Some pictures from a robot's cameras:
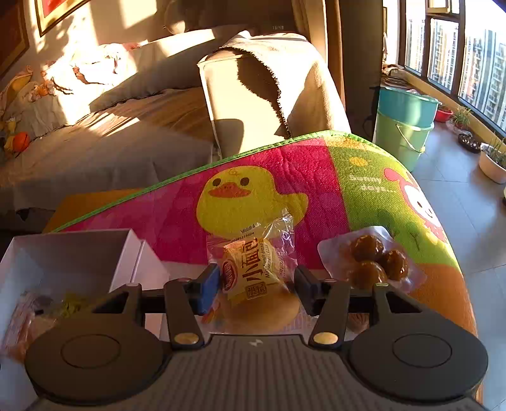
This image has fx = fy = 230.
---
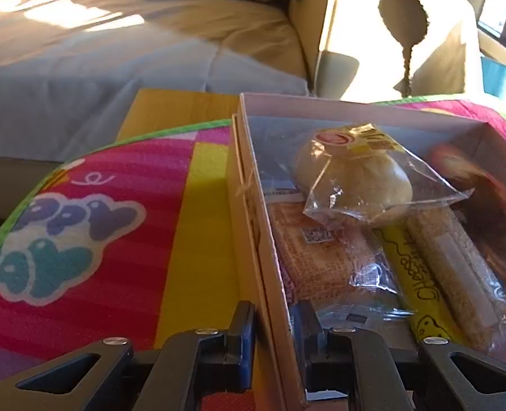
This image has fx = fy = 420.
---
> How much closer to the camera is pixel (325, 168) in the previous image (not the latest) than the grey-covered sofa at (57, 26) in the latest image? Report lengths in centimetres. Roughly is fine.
47 centimeters
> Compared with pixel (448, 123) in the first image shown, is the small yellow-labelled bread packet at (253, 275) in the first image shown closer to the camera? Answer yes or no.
yes
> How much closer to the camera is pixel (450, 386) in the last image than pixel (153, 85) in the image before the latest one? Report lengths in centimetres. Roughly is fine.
88 centimeters
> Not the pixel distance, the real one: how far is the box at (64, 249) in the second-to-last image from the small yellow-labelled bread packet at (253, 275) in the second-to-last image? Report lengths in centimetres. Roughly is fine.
18 centimeters
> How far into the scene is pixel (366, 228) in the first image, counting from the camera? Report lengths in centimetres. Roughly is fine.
20 centimeters
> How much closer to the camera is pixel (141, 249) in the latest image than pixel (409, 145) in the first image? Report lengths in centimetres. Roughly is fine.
72 centimeters
